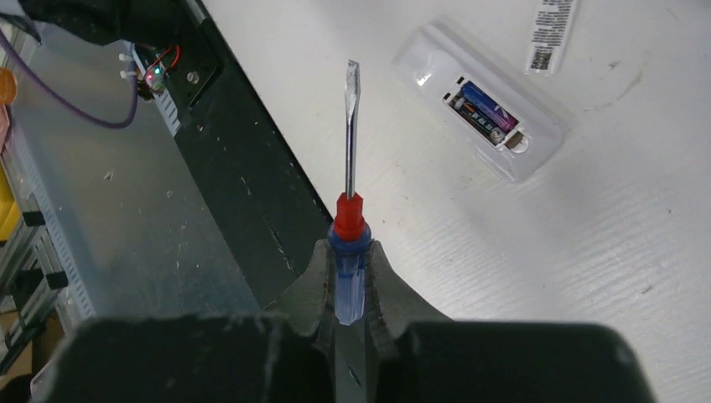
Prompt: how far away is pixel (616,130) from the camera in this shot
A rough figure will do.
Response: 23 centimetres.

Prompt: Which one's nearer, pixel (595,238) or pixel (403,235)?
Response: Pixel (595,238).

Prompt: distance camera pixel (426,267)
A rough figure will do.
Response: 29 centimetres.

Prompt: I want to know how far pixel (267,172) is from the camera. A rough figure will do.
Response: 37 centimetres.

